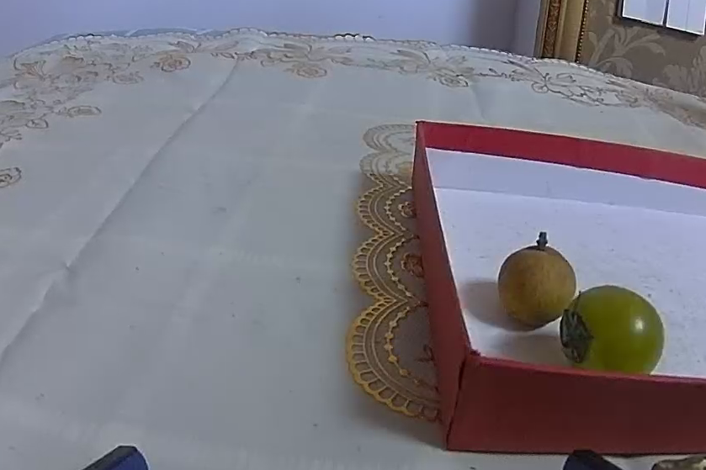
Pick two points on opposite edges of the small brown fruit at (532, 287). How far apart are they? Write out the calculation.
Real size ≈ 2.8 cm
Edges: (505, 309), (566, 260)
Apparent size = √((566 − 505)² + (309 − 260)²) = 78 px
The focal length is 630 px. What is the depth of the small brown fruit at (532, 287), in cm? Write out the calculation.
Depth = focal length × real size ÷ apparent size = 630 × 2.8 ÷ 78 = 22.6 cm
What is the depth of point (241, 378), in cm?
19.4
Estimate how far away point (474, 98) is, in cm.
48.2
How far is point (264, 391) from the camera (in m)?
0.191
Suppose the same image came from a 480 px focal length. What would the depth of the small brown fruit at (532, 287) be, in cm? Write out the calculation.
Depth = focal length × real size ÷ apparent size = 480 × 2.8 ÷ 78 = 17.2 cm
